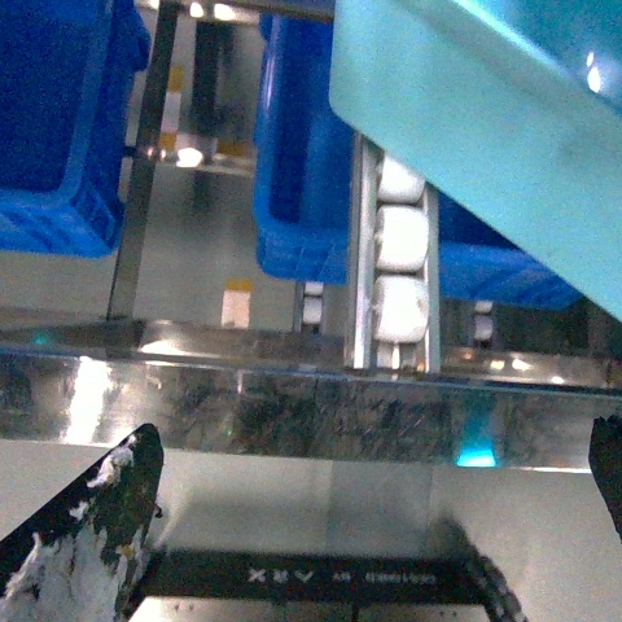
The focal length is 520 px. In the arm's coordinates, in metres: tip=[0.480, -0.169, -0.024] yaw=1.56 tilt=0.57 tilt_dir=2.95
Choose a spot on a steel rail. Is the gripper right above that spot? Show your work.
Steel rail: at (299, 395)
Where the gripper would land: (323, 382)
Error right in the picture ≈ -0.010 m
Error up in the picture ≈ -0.005 m
Picture right, in the arm's axes = (cos(yaw), sin(yaw)) = (cos(1.56), sin(1.56)) = (0.011, 1.000)
Picture up, in the arm's axes = (-sin(yaw), cos(yaw)) = (-1.000, 0.011)
Move = error right × picture right + error up × picture up = -0.010 × (0.011, 1.000) + (-0.005) × (-1.000, 0.011) = (0.005, -0.010) m
New position = tip + move = (0.480, -0.169) + (0.005, -0.010) = (0.485, -0.179) m
Length of the move = √(0.005² + (-0.010)²) = 0.011 m
Lined up (within 0.02 m)? 0.011 < 0.02, so yes
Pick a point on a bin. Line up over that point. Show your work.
Bin: at (559, 128)
Where the gripper would land: (323, 382)
Error right in the picture ≈ 0.075 m
Error up in the picture ≈ 0.087 m
Picture right, in the arm's axes = (cos(yaw), sin(yaw)) = (cos(1.56), sin(1.56)) = (0.011, 1.000)
Picture up, in the arm's axes = (-sin(yaw), cos(yaw)) = (-1.000, 0.011)
Move = error right × picture right + error up × picture up = 0.075 × (0.011, 1.000) + 0.087 × (-1.000, 0.011) = (-0.086, 0.076) m
New position = tip + move = (0.480, -0.169) + (-0.086, 0.076) = (0.394, -0.093) m
Length of the move = √((-0.086)² + 0.076²) = 0.115 m
Lined up already (within 0.02 m)? 0.115 ≥ 0.02, so no
